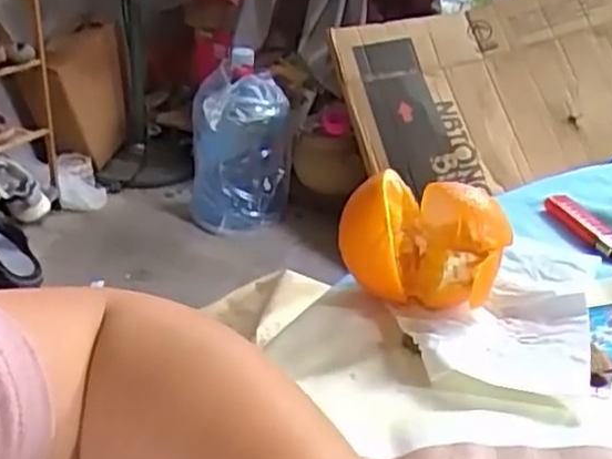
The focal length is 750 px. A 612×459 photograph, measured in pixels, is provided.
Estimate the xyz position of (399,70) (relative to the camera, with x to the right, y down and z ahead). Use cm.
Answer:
(28.1, -47.4, 223.1)

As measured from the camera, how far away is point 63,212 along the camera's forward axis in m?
2.458

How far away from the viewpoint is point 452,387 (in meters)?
0.346

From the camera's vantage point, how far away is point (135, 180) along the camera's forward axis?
273.0 cm

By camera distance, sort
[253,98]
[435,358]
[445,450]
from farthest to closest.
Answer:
[253,98] → [435,358] → [445,450]

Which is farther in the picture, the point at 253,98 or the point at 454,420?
the point at 253,98

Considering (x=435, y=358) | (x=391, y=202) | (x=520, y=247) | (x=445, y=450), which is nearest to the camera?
(x=445, y=450)

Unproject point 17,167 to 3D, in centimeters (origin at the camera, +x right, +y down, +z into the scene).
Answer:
(-83.4, -17.9, 229.2)

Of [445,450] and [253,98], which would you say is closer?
[445,450]

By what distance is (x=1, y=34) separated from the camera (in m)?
2.197

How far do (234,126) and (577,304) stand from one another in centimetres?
186.8

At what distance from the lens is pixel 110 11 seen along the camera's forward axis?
271.2cm

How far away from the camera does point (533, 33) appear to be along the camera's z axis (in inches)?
90.11

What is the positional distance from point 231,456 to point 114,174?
267.1 cm

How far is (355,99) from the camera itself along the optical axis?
8.269ft

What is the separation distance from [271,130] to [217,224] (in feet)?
1.202

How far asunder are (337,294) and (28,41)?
214.5 cm

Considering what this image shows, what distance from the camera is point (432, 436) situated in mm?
316

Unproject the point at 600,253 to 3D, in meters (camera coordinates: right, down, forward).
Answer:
(0.189, 0.015, 0.467)

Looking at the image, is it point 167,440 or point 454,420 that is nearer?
point 167,440

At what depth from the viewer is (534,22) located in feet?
7.382

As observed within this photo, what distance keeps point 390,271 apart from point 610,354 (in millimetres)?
121

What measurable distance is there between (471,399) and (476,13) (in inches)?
93.10
